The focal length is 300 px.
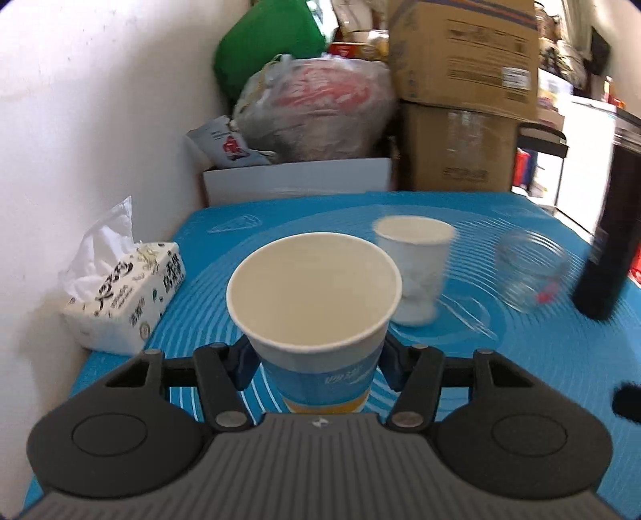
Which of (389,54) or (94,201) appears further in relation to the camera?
(389,54)

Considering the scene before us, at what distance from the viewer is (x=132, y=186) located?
0.338 m

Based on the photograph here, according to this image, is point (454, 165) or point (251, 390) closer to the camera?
point (251, 390)

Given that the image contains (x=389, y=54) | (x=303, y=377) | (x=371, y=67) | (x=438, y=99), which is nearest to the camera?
(x=303, y=377)

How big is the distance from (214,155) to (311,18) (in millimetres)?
381

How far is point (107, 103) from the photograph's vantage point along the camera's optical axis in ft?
0.857

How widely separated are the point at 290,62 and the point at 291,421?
25.70 inches

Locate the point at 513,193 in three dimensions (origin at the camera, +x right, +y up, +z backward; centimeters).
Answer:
(41.6, 15.0, -54.5)

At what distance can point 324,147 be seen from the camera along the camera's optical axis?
0.534 meters

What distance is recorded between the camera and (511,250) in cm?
24.9

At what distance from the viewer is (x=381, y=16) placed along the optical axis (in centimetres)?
119.9

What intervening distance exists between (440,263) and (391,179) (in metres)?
0.354

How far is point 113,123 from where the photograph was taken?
0.916ft

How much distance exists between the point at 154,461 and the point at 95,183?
1.112 ft

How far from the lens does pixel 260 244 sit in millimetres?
395

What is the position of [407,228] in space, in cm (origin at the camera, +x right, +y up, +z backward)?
(6.9, 2.8, -23.5)

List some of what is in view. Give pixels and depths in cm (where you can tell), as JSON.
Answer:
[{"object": "paper cup", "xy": [315, 304]}, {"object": "dark bottle", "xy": [613, 240]}, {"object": "glass jar", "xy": [531, 268]}, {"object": "blue mat", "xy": [541, 360], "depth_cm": 19.3}]

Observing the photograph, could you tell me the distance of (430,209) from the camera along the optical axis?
46.9 cm
